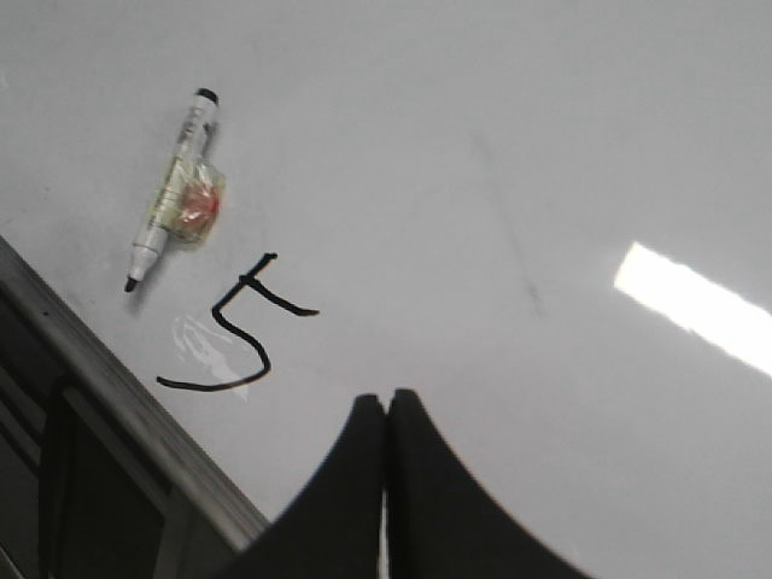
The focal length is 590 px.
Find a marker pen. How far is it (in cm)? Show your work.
Pixel: (162, 222)
Edges: (136, 285), (215, 96)
Span in the image = sqrt((215 - 136)**2 + (285 - 96)**2) = 205 px
True span ~ 12.4 cm
Distance from the camera = focal length * true span / span in the image = 590 * 12.4 / 205 = 35.7 cm
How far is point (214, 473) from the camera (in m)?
0.28
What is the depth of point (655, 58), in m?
0.32
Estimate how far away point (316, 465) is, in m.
0.28
